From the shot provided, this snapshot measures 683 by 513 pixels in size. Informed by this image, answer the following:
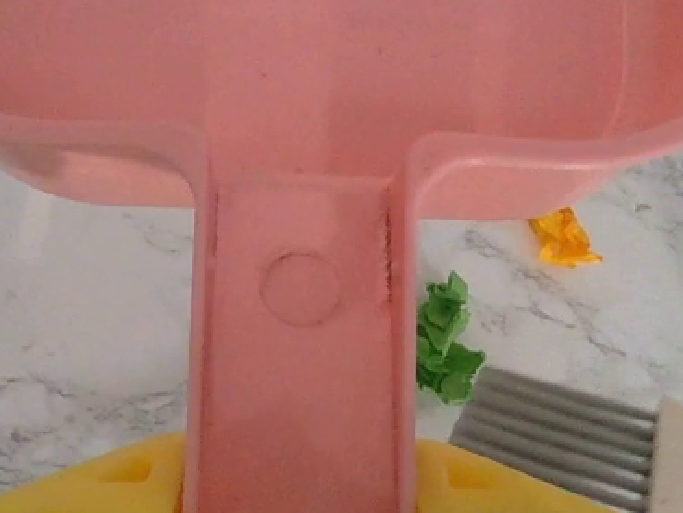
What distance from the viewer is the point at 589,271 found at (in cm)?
45.6

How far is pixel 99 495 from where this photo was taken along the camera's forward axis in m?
0.075

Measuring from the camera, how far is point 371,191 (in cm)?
9.2

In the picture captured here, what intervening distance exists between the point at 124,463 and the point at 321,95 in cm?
7.3

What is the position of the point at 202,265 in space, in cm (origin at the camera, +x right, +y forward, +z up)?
(-1.6, 8.3, -0.1)

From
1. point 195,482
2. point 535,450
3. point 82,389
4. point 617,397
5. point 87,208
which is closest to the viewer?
point 195,482

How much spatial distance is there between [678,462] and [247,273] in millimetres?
217

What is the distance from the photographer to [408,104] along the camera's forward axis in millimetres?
129

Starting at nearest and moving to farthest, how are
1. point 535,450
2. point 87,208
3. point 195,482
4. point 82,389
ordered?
point 195,482
point 535,450
point 82,389
point 87,208

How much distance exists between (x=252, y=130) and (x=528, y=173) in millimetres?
53

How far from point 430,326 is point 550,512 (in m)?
0.302

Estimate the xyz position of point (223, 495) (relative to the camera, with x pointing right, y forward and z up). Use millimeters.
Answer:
(-13, 81, -27)

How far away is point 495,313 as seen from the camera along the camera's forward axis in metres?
0.413

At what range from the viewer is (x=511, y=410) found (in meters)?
0.277

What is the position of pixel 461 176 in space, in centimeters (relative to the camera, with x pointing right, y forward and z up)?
(1.5, 9.2, 1.0)

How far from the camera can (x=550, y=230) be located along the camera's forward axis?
0.432 metres

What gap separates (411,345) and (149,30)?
0.257 feet

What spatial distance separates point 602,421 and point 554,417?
17mm

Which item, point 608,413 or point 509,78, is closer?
point 509,78

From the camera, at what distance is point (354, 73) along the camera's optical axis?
130 mm

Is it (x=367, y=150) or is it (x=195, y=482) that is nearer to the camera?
(x=195, y=482)

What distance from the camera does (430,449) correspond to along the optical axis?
0.089 metres
